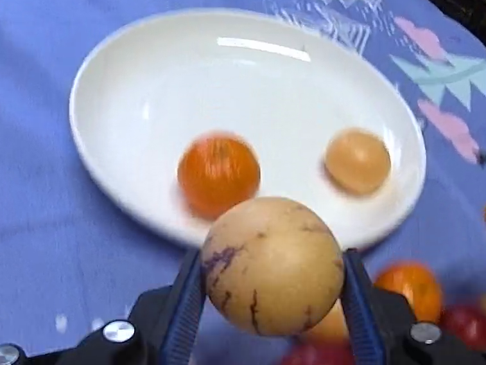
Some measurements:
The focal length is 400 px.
Query: After a horizontal flip (left swapped with right), which half of the image would the part of the oval white ceramic plate at x=143, y=83 be in, left or right?
[A] left
[B] right
Result: B
Query: Suppose the pale peach-coloured round fruit at x=356, y=162 is pushed on its left side, camera view. Does it slide toward the bright orange mandarin at x=218, y=175?
[A] no
[B] yes
Result: A
Query: A robot computes the horizontal offset from the bright orange mandarin at x=218, y=175 to the pale peach-coloured round fruit at x=356, y=162 in image pixels, with x increasing rightward. Is that offset positive or negative?
[A] positive
[B] negative
Result: A
